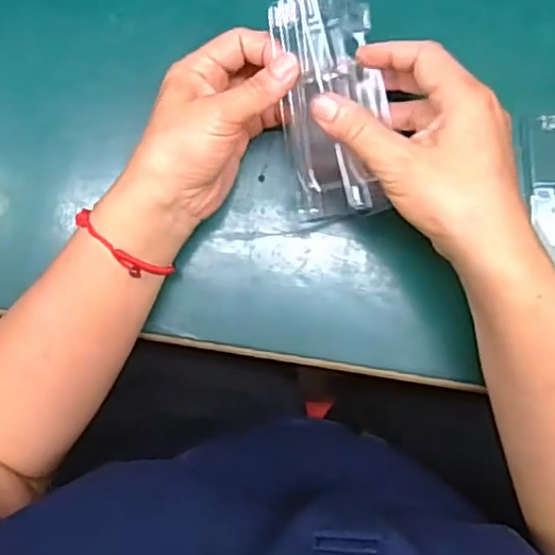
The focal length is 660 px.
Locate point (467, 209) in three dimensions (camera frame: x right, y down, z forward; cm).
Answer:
(9.0, -3.5, 34.3)

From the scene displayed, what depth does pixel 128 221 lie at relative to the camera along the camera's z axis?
0.36 metres

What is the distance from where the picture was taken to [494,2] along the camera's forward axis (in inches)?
17.49

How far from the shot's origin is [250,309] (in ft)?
1.43

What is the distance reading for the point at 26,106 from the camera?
0.43 m

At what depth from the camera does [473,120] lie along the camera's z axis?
0.34 m

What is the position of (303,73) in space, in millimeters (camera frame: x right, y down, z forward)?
(13, -112, 359)

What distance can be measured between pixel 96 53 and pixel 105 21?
2.4 centimetres

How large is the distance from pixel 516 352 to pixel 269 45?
20.6cm

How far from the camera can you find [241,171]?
435 millimetres

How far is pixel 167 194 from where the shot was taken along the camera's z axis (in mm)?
354

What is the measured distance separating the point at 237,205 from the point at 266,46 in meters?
0.11

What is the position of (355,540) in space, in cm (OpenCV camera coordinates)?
(2.8, 10.3, 29.2)

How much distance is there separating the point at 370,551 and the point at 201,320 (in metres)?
0.18

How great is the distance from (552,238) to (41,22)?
14.43 inches

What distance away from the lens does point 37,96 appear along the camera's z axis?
1.418 ft

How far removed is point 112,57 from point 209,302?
18.1cm

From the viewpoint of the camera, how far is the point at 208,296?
433 mm
